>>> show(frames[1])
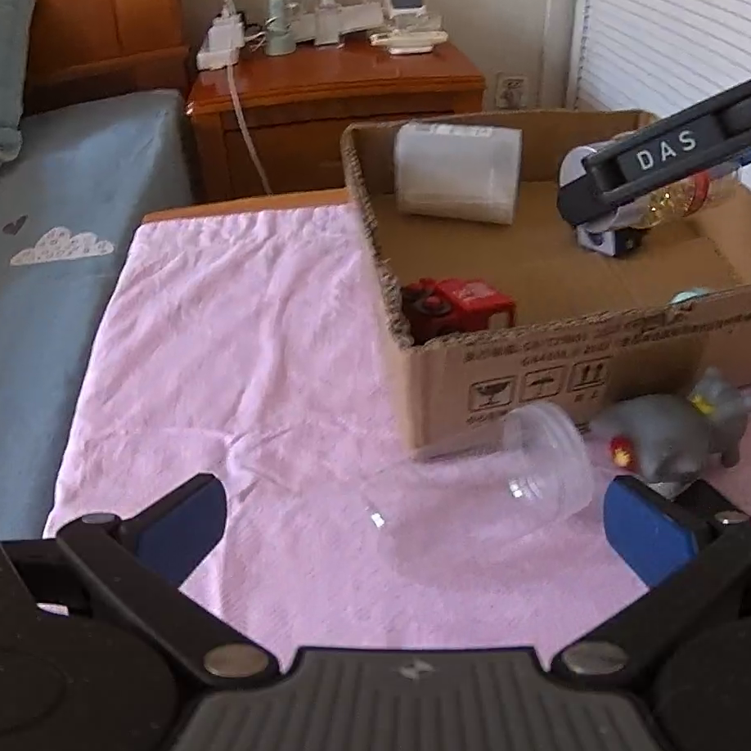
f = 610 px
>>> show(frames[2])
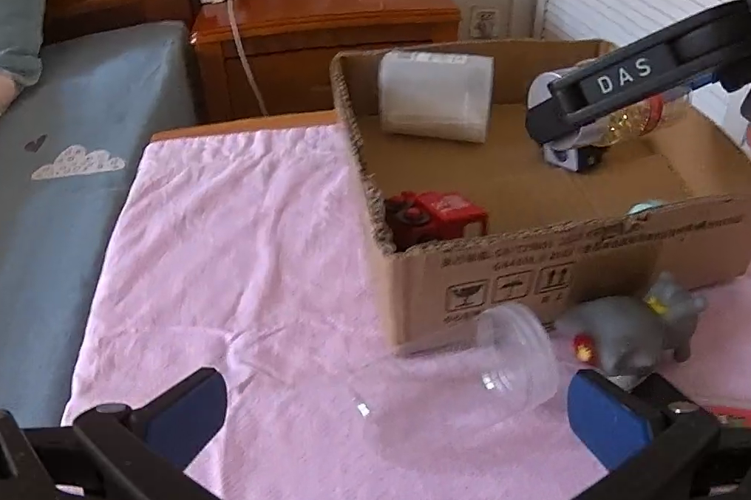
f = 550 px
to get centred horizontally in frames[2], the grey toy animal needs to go left.
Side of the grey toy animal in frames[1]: right.
